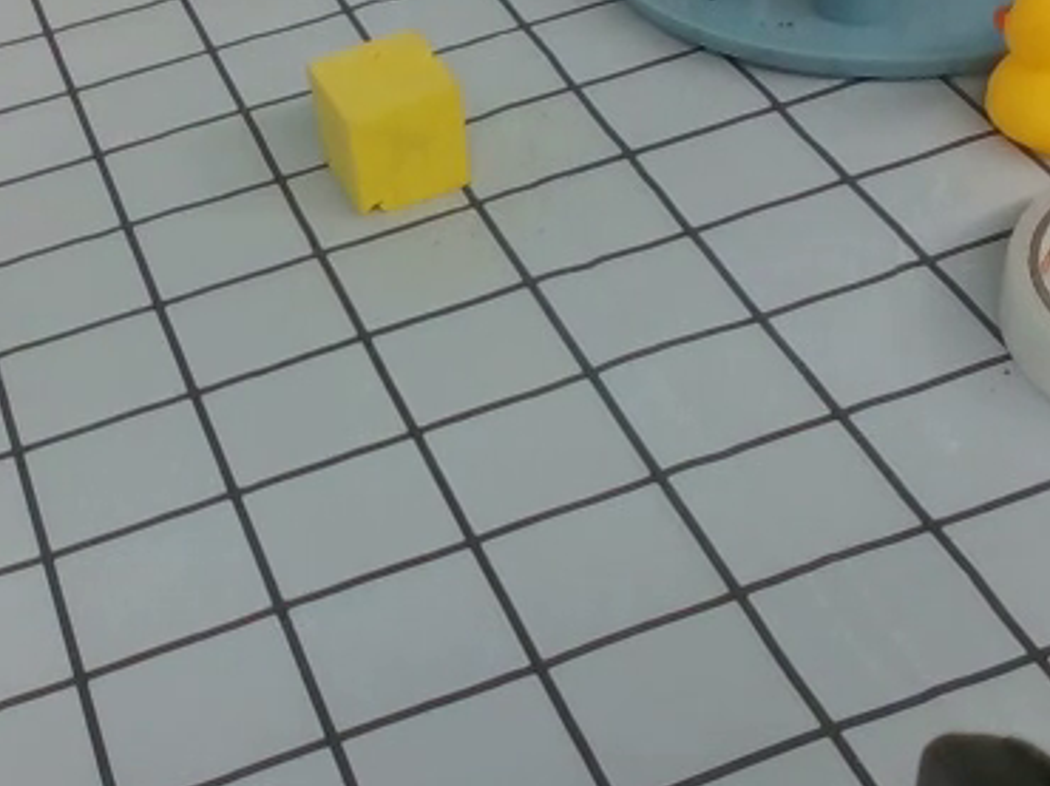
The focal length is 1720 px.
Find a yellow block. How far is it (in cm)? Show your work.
Pixel: (390, 97)
Opposite edges: (372, 41), (412, 203)
Size in the image = √((412 − 372)² + (203 − 41)²) = 167 px
Actual size ≈ 4.8 cm
Distance = focal length × actual size / size in the image = 1720 × 4.8 / 167 = 49.4 cm
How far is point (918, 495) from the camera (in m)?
0.40
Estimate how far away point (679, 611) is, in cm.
38.3
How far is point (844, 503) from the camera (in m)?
0.40
